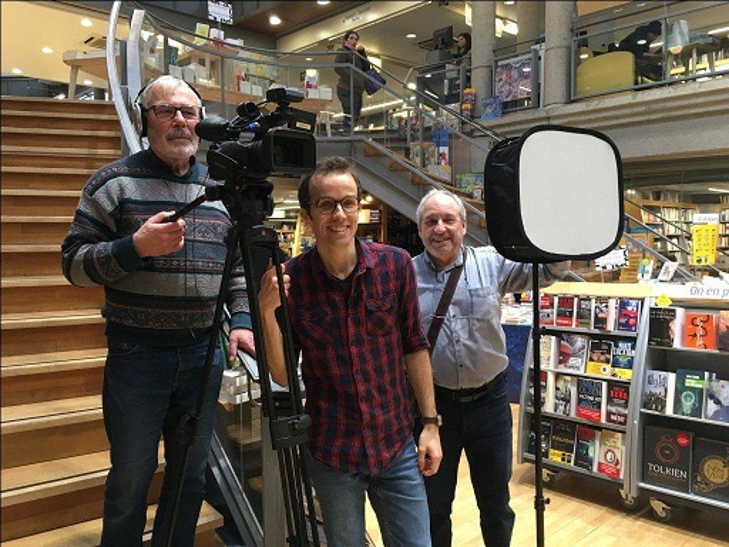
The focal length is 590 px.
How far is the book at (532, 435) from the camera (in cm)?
338.9
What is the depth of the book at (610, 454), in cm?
309.2
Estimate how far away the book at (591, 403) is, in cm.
319.3
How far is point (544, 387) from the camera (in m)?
3.410
